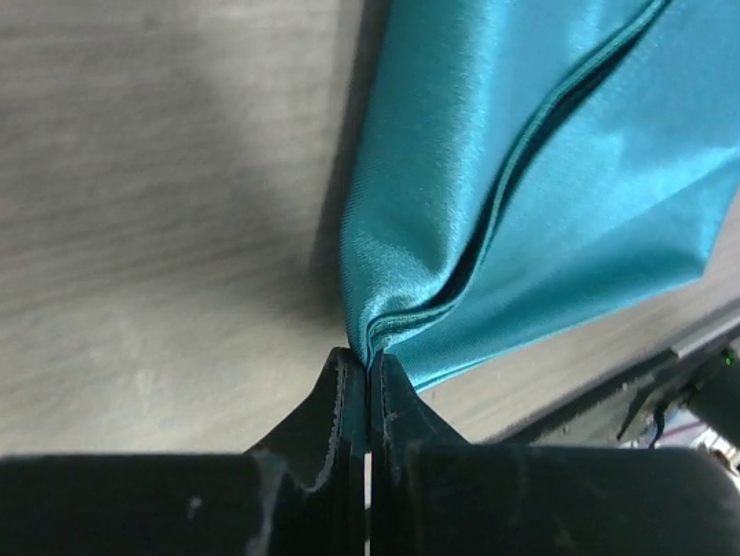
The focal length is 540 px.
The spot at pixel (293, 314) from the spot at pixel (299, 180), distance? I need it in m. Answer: 0.040 m
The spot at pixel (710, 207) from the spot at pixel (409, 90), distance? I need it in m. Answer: 0.199 m
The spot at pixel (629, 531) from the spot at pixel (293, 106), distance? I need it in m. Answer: 0.098 m
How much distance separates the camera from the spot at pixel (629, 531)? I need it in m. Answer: 0.031 m
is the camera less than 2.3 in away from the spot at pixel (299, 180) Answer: No
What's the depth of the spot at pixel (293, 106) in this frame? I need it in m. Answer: 0.110 m
